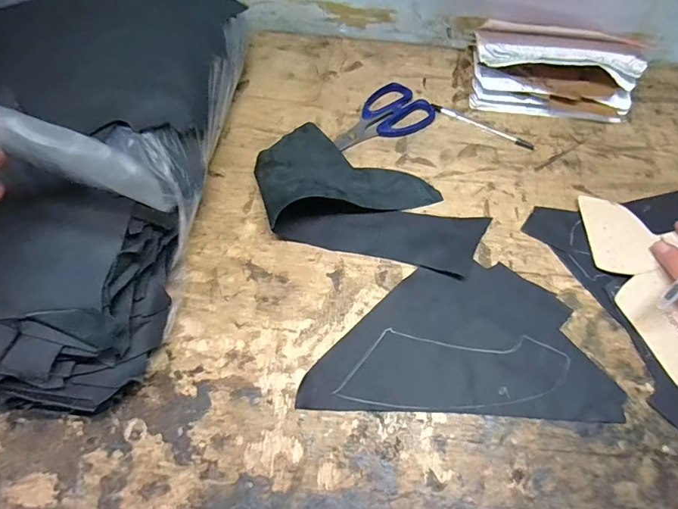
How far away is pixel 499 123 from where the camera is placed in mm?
518

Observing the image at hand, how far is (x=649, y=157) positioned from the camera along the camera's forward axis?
481 mm

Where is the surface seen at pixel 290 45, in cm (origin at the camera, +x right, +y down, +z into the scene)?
(-6.5, -29.3, 60.6)

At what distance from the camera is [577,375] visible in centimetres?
35.9

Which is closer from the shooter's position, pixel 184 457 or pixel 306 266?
pixel 184 457

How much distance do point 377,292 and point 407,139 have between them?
20.7cm

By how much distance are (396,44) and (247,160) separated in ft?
0.942

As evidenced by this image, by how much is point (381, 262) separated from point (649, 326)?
25.6 centimetres

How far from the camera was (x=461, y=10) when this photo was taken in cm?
57.4

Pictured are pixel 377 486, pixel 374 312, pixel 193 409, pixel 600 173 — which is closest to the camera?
pixel 377 486

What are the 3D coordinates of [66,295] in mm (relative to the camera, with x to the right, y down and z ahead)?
(-197, 30, 330)

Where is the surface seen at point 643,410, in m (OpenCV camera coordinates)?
(0.261, 0.134, 0.342)

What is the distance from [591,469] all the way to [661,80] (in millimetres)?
526

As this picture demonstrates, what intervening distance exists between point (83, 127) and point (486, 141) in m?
0.411

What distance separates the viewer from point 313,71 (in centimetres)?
58.2

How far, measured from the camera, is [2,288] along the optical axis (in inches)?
13.01

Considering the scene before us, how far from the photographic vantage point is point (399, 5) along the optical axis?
583 millimetres

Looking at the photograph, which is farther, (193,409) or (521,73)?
(521,73)

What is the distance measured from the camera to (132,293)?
36.0 centimetres

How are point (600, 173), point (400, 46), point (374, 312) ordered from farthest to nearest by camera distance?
1. point (400, 46)
2. point (600, 173)
3. point (374, 312)

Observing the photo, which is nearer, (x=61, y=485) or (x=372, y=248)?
(x=61, y=485)

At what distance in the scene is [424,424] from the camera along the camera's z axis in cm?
34.6

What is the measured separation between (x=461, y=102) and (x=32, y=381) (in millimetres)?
522
